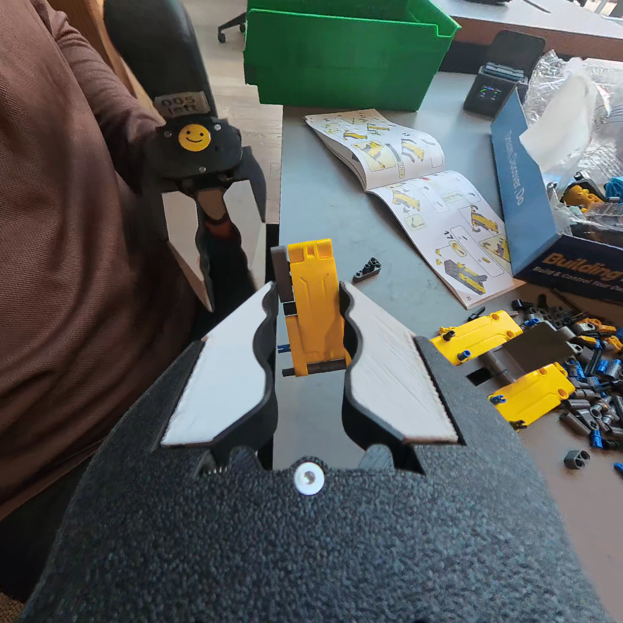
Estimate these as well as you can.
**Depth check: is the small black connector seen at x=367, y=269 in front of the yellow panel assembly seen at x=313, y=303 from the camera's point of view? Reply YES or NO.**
NO

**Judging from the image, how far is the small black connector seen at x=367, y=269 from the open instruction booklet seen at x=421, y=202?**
13.0 centimeters

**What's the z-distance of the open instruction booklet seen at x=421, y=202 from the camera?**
30.2 centimeters

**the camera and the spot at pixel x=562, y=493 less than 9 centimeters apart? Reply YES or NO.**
NO

